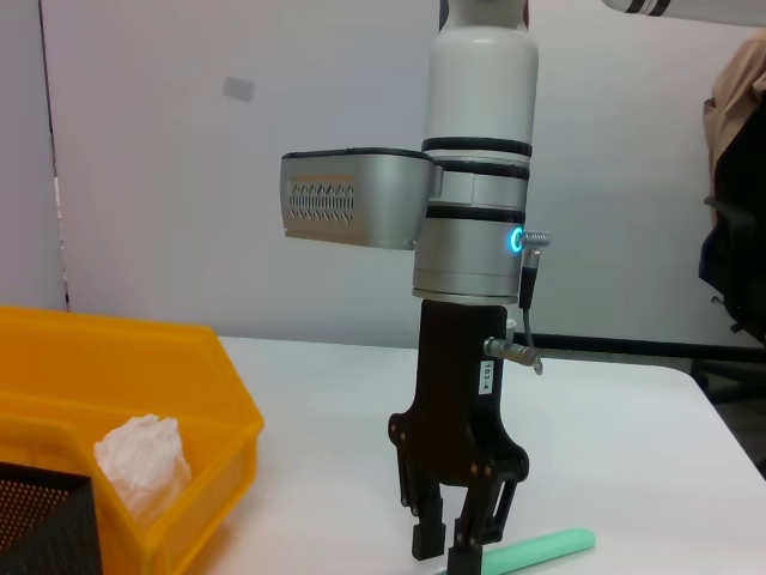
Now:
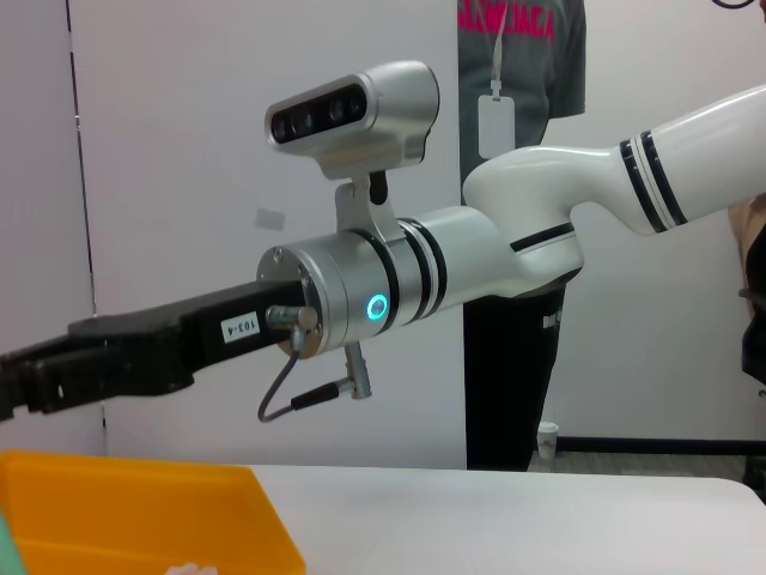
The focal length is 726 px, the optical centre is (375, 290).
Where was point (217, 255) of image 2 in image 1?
[182, 123]
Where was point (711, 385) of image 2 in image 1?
[667, 289]
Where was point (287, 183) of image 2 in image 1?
[258, 50]
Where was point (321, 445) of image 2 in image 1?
[284, 320]
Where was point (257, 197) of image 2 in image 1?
[226, 63]
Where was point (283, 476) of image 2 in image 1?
[245, 347]
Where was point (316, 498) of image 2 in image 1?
[277, 369]
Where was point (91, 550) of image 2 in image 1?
[53, 400]
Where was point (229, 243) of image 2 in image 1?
[195, 111]
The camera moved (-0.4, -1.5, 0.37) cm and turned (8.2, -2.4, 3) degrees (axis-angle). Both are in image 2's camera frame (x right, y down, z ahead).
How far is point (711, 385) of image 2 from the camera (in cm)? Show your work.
In image 1: (667, 289)
Lens distortion: small
Corrected for the turn = (667, 289) rotated by (-8.2, 2.4, -3) degrees = (708, 378)
Parallax in y = 378 - 385 = -7 px, too small to triangulate
Estimated depth ≈ 251.7 cm
